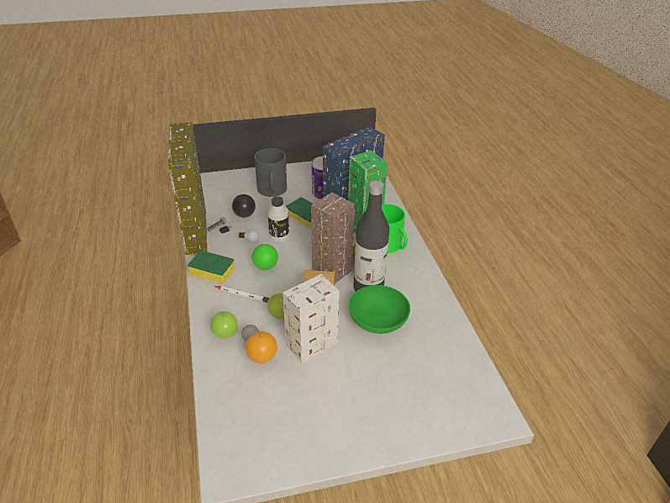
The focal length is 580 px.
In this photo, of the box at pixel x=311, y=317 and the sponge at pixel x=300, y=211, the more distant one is the sponge.
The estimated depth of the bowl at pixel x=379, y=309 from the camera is 1.4 meters.
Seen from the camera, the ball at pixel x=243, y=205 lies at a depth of 1.6 meters.
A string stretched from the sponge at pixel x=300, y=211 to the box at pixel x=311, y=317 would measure 0.5 meters.
